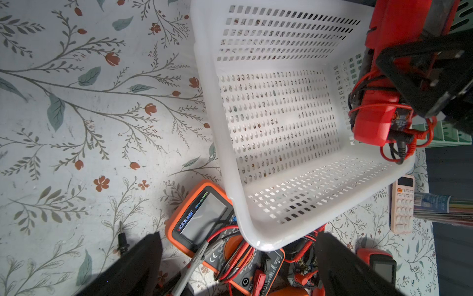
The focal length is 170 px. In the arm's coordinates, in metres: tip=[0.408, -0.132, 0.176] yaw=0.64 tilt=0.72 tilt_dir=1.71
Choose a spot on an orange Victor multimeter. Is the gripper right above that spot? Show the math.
Orange Victor multimeter: pixel (204, 213)
Going straight down, the gripper lands at: (198, 206)
Offset right in the picture ≈ 0.008 m
Offset up in the picture ≈ -0.010 m
Picture right, in the arm's axes = (cos(yaw), sin(yaw)) = (cos(0.64), sin(0.64)) = (0.802, 0.597)
Picture up, in the arm's axes = (-sin(yaw), cos(yaw)) = (-0.597, 0.802)
Move = offset right × picture right + offset up × picture up = 0.008 × (0.802, 0.597) + (-0.010) × (-0.597, 0.802) = (0.012, -0.003) m
Target = tip + move = (0.408, -0.132) + (0.012, -0.003) = (0.420, -0.135) m
Length of the move = √(0.012² + (-0.003)²) = 0.012 m
Lined up (within 0.02 m)? 0.012 < 0.02, so yes
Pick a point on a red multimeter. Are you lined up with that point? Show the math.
Red multimeter: pixel (375, 257)
Going straight down, the gripper lands at: (198, 206)
Offset right in the picture ≈ 0.365 m
Offset up in the picture ≈ -0.123 m
Picture right, in the arm's axes = (cos(yaw), sin(yaw)) = (cos(0.64), sin(0.64)) = (0.802, 0.597)
Picture up, in the arm's axes = (-sin(yaw), cos(yaw)) = (-0.597, 0.802)
Move = offset right × picture right + offset up × picture up = 0.365 × (0.802, 0.597) + (-0.123) × (-0.597, 0.802) = (0.366, 0.119) m
Target = tip + move = (0.408, -0.132) + (0.366, 0.119) = (0.774, -0.013) m
Length of the move = √(0.366² + 0.119²) = 0.385 m
Lined up (within 0.02 m)? 0.385 ≥ 0.02, so no
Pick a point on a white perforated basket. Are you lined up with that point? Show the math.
White perforated basket: pixel (279, 52)
Going straight down, the gripper lands at: (198, 206)
Offset right in the picture ≈ 0.128 m
Offset up in the picture ≈ 0.224 m
Picture right, in the arm's axes = (cos(yaw), sin(yaw)) = (cos(0.64), sin(0.64)) = (0.802, 0.597)
Picture up, in the arm's axes = (-sin(yaw), cos(yaw)) = (-0.597, 0.802)
Move = offset right × picture right + offset up × picture up = 0.128 × (0.802, 0.597) + 0.224 × (-0.597, 0.802) = (-0.031, 0.256) m
Target = tip + move = (0.408, -0.132) + (-0.031, 0.256) = (0.377, 0.124) m
Length of the move = √((-0.031)² + 0.256²) = 0.258 m
Lined up (within 0.02 m)? 0.258 ≥ 0.02, so no
